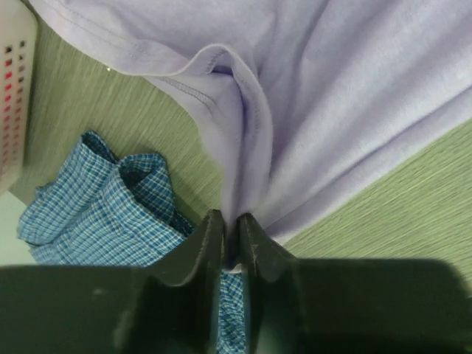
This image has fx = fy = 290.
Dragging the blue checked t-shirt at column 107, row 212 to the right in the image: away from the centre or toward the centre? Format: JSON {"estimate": "toward the centre"}
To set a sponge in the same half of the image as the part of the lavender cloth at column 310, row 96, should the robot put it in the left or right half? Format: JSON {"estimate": "right"}
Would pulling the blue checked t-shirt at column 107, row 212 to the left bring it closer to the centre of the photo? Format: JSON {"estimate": "no"}
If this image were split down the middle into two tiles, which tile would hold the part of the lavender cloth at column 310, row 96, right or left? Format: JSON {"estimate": "right"}
